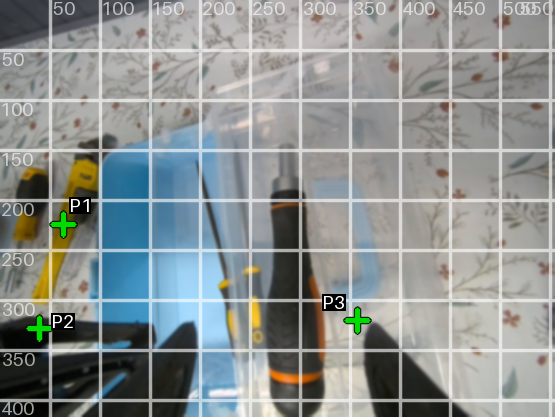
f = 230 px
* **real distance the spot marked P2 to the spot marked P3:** 25.4 centimetres
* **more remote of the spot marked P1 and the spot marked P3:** The spot marked P1
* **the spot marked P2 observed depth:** 14.5 centimetres
